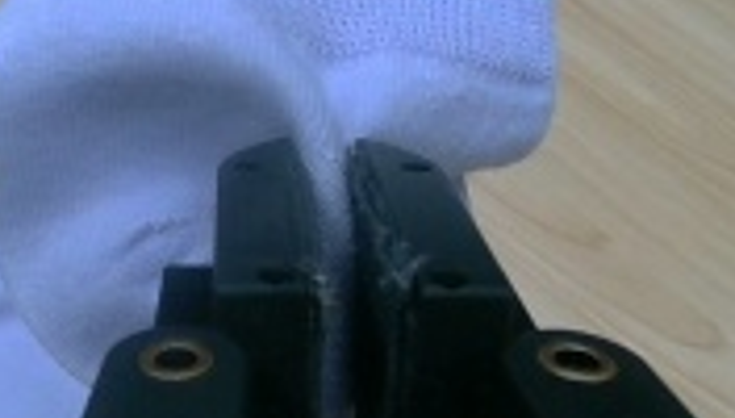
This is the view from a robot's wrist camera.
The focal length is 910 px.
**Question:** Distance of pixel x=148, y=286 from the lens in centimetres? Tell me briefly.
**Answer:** From the lens, pixel x=148, y=286 is about 11.4 cm away.

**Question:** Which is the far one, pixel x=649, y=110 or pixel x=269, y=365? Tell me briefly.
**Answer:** Ranking pixel x=649, y=110 and pixel x=269, y=365 by depth, the farther comes out as pixel x=649, y=110.

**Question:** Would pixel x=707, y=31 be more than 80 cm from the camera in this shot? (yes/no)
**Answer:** No

